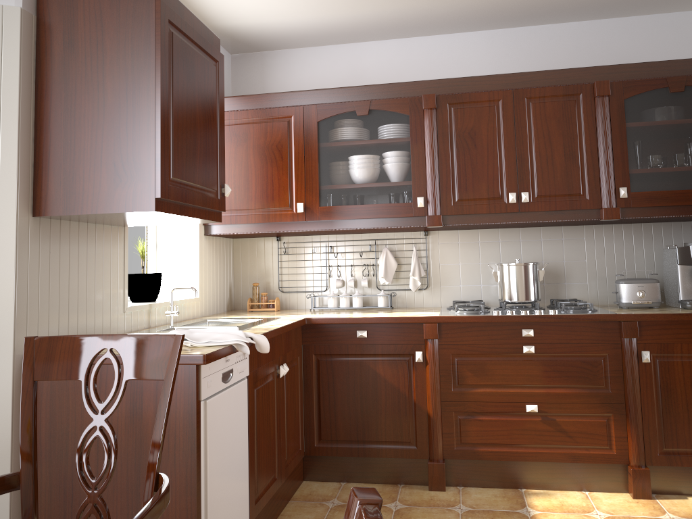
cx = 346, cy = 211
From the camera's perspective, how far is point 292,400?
2796mm

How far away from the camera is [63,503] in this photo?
184cm

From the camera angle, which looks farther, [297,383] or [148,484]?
[297,383]

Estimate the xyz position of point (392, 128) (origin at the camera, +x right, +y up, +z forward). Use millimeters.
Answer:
(248, 442, 3155)

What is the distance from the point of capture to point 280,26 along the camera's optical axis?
11.2 ft

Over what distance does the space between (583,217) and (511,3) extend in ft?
3.96

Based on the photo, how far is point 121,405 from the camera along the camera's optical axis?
1838 millimetres

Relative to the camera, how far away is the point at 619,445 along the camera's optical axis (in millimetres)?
2716

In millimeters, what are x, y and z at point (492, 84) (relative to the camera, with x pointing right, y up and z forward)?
(758, 657, 3093)

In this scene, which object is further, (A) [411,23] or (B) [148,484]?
(A) [411,23]

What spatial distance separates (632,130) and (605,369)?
1162 mm

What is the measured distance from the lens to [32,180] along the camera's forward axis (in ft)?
6.49

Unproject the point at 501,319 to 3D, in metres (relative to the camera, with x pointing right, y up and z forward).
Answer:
(0.73, -0.51, 2.81)

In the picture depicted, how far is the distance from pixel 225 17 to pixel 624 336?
8.50ft

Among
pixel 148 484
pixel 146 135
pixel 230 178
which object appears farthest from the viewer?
pixel 230 178

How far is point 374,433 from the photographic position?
292 centimetres

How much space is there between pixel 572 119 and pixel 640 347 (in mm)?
1130

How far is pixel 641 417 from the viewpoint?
2.70 metres

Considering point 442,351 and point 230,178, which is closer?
point 442,351

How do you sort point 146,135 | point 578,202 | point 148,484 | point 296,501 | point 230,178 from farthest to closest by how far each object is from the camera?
point 230,178, point 578,202, point 296,501, point 146,135, point 148,484

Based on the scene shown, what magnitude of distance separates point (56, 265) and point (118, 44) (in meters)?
0.79

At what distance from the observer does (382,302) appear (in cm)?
341

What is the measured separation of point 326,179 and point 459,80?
0.87m
